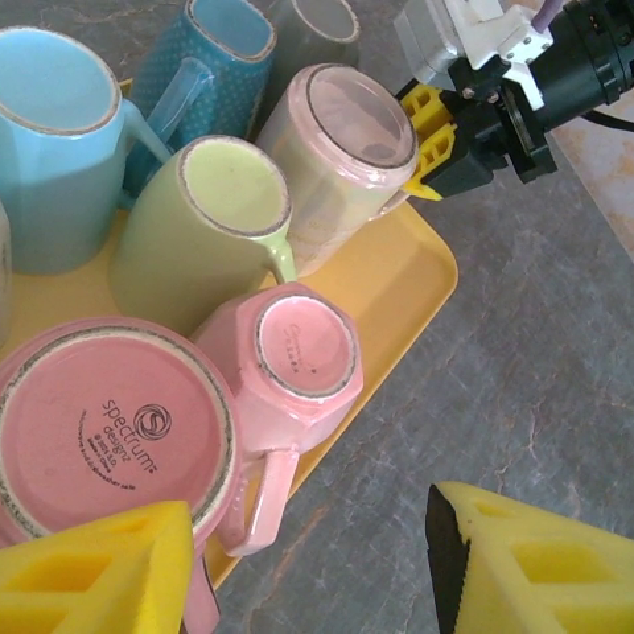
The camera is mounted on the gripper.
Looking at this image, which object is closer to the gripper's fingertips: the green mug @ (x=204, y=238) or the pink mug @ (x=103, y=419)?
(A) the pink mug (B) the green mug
A
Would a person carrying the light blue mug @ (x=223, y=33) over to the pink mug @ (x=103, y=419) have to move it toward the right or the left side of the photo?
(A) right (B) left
B
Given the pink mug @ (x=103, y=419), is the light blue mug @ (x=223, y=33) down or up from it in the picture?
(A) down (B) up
B
